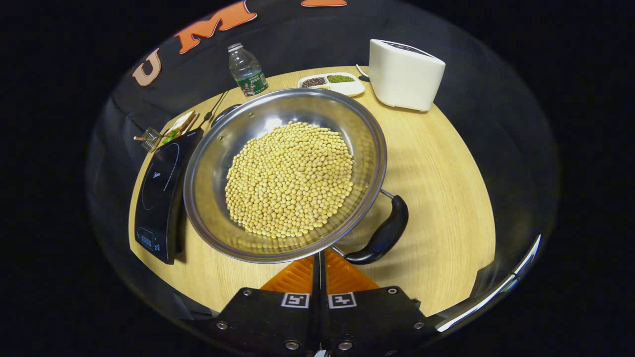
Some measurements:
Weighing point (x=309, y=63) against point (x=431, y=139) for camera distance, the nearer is point (x=431, y=139).
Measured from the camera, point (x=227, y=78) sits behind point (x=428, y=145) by 24 cm.
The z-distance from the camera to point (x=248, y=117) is 22 cm.
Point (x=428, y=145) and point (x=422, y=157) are 4 cm apart.
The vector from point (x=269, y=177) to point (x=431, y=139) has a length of 29 cm.
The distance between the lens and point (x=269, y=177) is 21 cm.
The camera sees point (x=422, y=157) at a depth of 21 cm.
